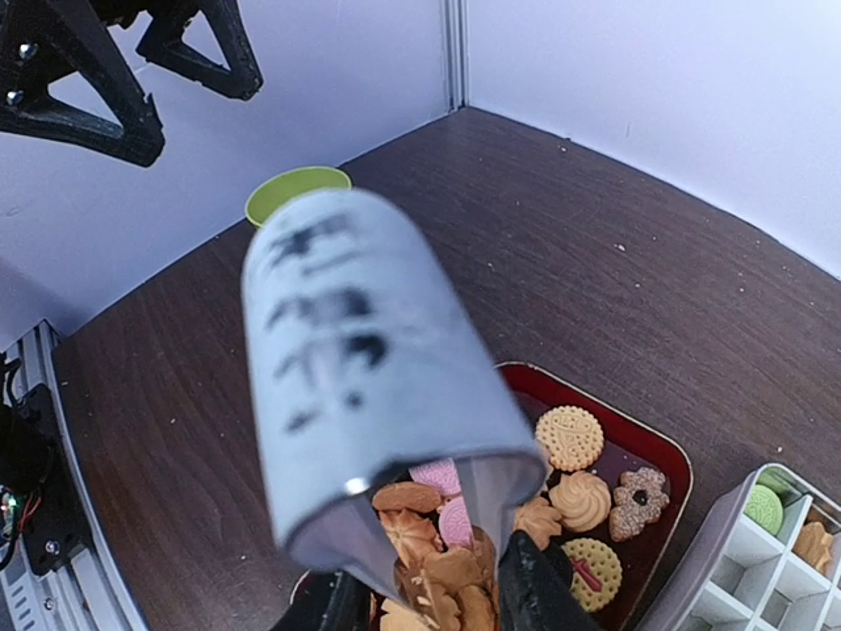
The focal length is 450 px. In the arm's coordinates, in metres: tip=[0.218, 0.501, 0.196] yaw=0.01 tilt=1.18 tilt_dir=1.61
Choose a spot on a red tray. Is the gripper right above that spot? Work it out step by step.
Red tray: pixel (635, 446)
Going straight down, the gripper lands at: (458, 616)
Gap right in the picture ≈ 0.128 m
Gap up in the picture ≈ 0.101 m
Picture right, in the arm's axes = (cos(yaw), sin(yaw)) = (cos(0.01), sin(0.01)) = (1.000, 0.010)
Picture up, in the arm's axes = (-sin(yaw), cos(yaw)) = (-0.010, 1.000)
Move = gap right × picture right + gap up × picture up = 0.128 × (1.000, 0.010) + 0.101 × (-0.010, 1.000) = (0.127, 0.102) m
New position = tip + move = (0.218, 0.501) + (0.127, 0.102) = (0.345, 0.603) m
Distance to move = √(0.127² + 0.102²) = 0.163 m
Lined up (within 0.02 m)? 0.163 ≥ 0.02, so no
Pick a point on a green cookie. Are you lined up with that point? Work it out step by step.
Green cookie: pixel (764, 509)
Going straight down, the gripper lands at: (458, 616)
Gap right in the picture ≈ 0.200 m
Gap up in the picture ≈ 0.029 m
Picture right, in the arm's axes = (cos(yaw), sin(yaw)) = (cos(0.01), sin(0.01)) = (1.000, 0.010)
Picture up, in the arm's axes = (-sin(yaw), cos(yaw)) = (-0.010, 1.000)
Move = gap right × picture right + gap up × picture up = 0.200 × (1.000, 0.010) + 0.029 × (-0.010, 1.000) = (0.200, 0.031) m
New position = tip + move = (0.218, 0.501) + (0.200, 0.031) = (0.418, 0.532) m
Distance to move = √(0.200² + 0.031²) = 0.202 m
Lined up (within 0.02 m)? 0.202 ≥ 0.02, so no
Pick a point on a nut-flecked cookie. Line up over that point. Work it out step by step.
Nut-flecked cookie: pixel (568, 433)
Going straight down, the gripper lands at: (458, 616)
Gap right in the picture ≈ 0.079 m
Gap up in the picture ≈ 0.114 m
Picture right, in the arm's axes = (cos(yaw), sin(yaw)) = (cos(0.01), sin(0.01)) = (1.000, 0.010)
Picture up, in the arm's axes = (-sin(yaw), cos(yaw)) = (-0.010, 1.000)
Move = gap right × picture right + gap up × picture up = 0.079 × (1.000, 0.010) + 0.114 × (-0.010, 1.000) = (0.078, 0.115) m
New position = tip + move = (0.218, 0.501) + (0.078, 0.115) = (0.296, 0.616) m
Distance to move = √(0.078² + 0.115²) = 0.139 m
Lined up before the move (within 0.02 m)? 0.139 ≥ 0.02, so no
